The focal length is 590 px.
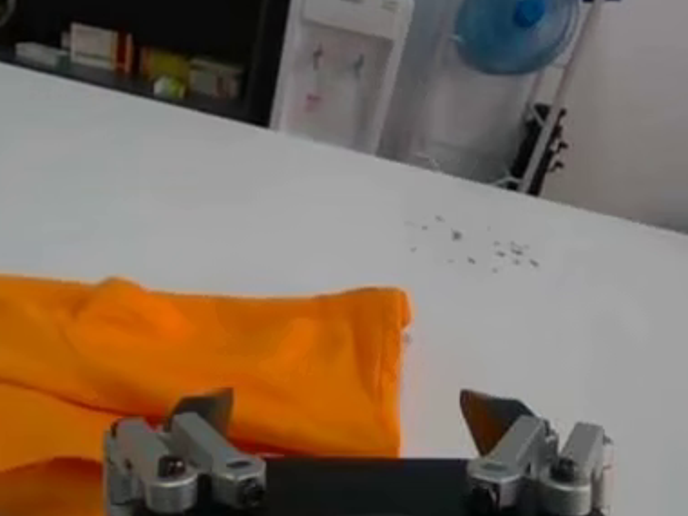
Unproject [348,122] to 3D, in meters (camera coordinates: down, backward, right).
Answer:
(-0.371, -1.628, 0.010)

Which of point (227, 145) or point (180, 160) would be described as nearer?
point (180, 160)

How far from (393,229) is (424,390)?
201 mm

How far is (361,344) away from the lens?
0.34 metres

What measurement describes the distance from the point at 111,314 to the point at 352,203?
0.901ft

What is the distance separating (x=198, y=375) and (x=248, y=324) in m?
0.05

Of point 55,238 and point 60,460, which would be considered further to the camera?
point 55,238

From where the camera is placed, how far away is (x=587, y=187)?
80.68 inches

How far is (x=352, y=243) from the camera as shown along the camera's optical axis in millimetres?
477

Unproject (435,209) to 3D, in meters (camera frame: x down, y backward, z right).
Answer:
(-0.047, -0.574, 0.087)

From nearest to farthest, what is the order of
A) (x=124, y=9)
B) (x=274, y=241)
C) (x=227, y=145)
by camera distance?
(x=274, y=241)
(x=227, y=145)
(x=124, y=9)

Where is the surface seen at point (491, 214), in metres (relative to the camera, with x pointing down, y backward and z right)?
(-0.043, -0.597, 0.146)

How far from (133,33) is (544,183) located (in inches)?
57.00

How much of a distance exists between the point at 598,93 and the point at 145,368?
192.0cm

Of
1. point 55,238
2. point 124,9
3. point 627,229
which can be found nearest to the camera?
point 55,238

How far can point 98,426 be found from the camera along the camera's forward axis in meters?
0.26

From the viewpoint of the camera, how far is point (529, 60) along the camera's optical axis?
4.764ft

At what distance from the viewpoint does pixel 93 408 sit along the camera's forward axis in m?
0.28

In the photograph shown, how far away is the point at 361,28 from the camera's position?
146.4cm

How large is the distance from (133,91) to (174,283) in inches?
58.45

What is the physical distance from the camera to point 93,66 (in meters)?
1.80

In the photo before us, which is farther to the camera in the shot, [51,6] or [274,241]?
[51,6]

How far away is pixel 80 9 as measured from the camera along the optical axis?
5.982 ft
